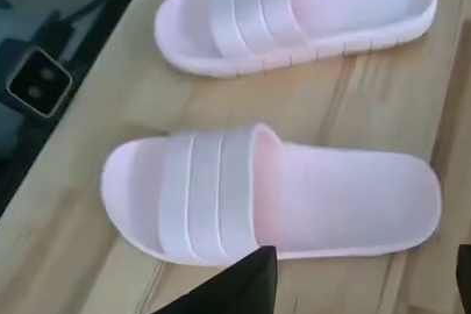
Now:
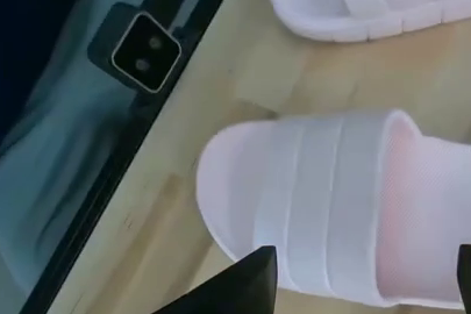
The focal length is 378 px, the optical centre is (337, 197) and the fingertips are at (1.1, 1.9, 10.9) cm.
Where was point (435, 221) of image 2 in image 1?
[295, 200]
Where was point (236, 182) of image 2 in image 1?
[138, 185]
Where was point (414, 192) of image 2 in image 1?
[279, 182]
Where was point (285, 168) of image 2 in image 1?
[182, 170]
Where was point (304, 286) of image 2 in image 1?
[205, 257]
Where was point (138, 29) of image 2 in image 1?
[32, 62]
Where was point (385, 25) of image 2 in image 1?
[250, 64]
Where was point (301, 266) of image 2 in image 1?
[201, 243]
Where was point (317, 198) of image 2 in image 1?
[209, 191]
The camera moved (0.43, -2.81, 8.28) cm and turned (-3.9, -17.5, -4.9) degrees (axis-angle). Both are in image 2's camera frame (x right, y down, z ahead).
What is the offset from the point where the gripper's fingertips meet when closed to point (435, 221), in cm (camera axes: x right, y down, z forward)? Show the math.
In image 1: (295, 200)
Lens distortion: small
Corrected for the turn = (295, 200) rotated by (3.9, 17.5, 4.9) degrees = (413, 175)
Parallax in y = 175 - 221 = -46 px
Pixels from centre = 175 - 197 = -22 px
Depth = (focal length * move down - pixels from centre * move ahead) / parallax = (378 * (-2.81) - (-22) * 8.28) / (-46) = (-1062.18 - (-182.16)) / (-46) = -880.02 / (-46) = 19.1 cm
Right of the camera = (x - centre x) * depth / focal length = (435 - 337) * 19.1 / 378 = 5.0 cm
Down from the camera = (y - centre y) * depth / focal length = (221 - 197) * 19.1 / 378 = 1.2 cm
Offset = (right, down, depth) - fingertips = (5.0, 1.2, 19.1) - (1.1, 1.9, 10.9) = (3.9, -0.7, 8.2) cm
Between the fingers? no
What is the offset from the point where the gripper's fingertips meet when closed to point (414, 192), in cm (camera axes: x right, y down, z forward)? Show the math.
In image 1: (279, 182)
Lens distortion: small
Corrected for the turn = (279, 182) rotated by (3.9, 17.5, 4.9) degrees = (398, 156)
Parallax in y = 156 - 192 = -36 px
Pixels from centre = 156 - 197 = -41 px
Depth = (focal length * move down - pixels from centre * move ahead) / parallax = (378 * (-2.81) - (-41) * 8.28) / (-36) = (-1062.18 - (-339.48)) / (-36) = -722.7 / (-36) = 20.1 cm
Right of the camera = (x - centre x) * depth / focal length = (414 - 337) * 20.1 / 378 = 4.1 cm
Down from the camera = (y - centre y) * depth / focal length = (192 - 197) * 20.1 / 378 = -0.3 cm
Offset = (right, down, depth) - fingertips = (4.1, -0.3, 20.1) - (1.1, 1.9, 10.9) = (3.0, -2.2, 9.2) cm
Between the fingers? no
